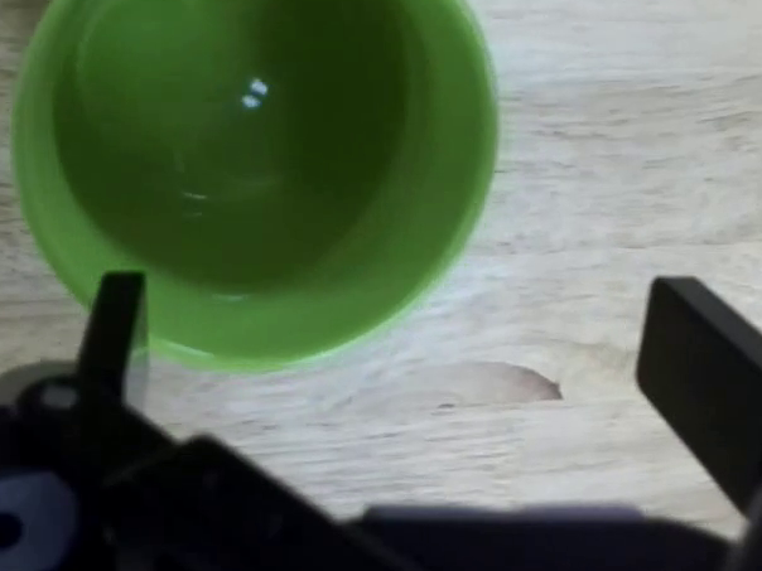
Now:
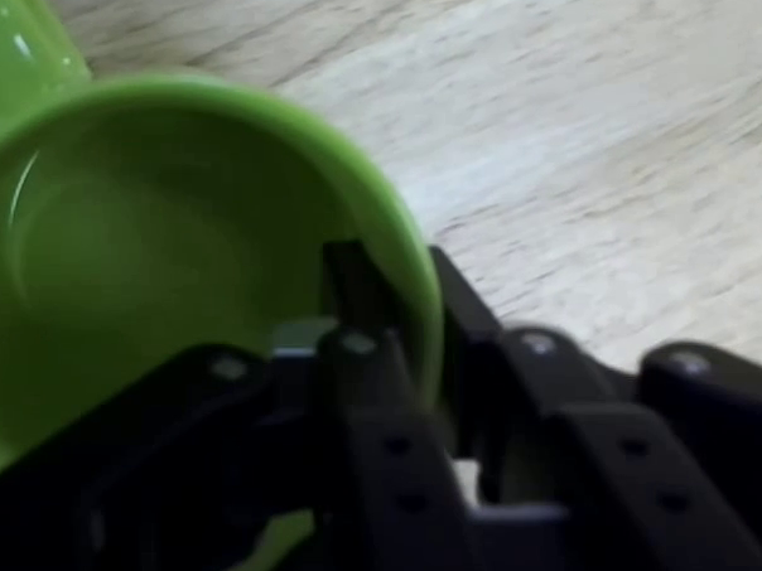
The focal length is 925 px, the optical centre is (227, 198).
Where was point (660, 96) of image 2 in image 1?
[663, 54]
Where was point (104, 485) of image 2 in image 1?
on the gripper
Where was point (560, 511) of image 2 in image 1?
on the gripper
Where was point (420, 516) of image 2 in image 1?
on the gripper
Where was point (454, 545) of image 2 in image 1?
on the gripper
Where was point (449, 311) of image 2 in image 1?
on the gripper
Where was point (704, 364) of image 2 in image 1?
on the gripper
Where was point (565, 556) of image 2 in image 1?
on the gripper
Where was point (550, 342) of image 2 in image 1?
on the gripper
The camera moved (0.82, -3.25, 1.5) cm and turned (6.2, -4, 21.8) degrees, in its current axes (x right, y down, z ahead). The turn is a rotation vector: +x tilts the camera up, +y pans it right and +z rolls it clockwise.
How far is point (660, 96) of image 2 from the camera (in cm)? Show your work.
Same point in image 1: (663, 54)
Lens distortion: small
Corrected for the turn = (663, 54) rotated by (-6.2, 4, -21.8) degrees = (665, -15)
Disparity in y = -15 - 96 = -111 px
Pixels from centre = -15 - 198 = -213 px
Depth = (focal length × move down - pixels from centre × move ahead) / disparity = (925 × (-3.25) - (-213) × 1.5) / (-111) = (-3006.25 - (-319.5)) / (-111) = -2686.75 / (-111) = 24.2 cm
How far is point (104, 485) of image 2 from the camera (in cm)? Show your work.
Same point in image 1: it moves with the camera, so can't triangulate
Depth ≈ 9.8 cm
